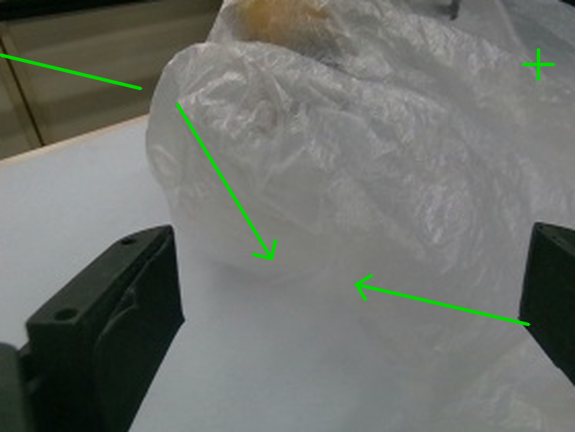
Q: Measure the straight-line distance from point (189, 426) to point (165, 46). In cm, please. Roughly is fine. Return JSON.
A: {"value_cm": 176}
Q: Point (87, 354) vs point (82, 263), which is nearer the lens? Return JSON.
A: {"value": "point (87, 354)"}
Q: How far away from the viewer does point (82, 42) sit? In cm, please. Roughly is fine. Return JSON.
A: {"value_cm": 150}
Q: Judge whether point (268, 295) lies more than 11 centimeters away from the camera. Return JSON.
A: {"value": true}
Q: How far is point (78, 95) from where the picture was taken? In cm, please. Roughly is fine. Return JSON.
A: {"value_cm": 154}
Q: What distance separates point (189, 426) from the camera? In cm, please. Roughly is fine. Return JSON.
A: {"value_cm": 19}
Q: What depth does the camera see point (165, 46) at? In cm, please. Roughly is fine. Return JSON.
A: {"value_cm": 173}
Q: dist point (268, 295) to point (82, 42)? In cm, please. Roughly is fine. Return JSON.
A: {"value_cm": 153}
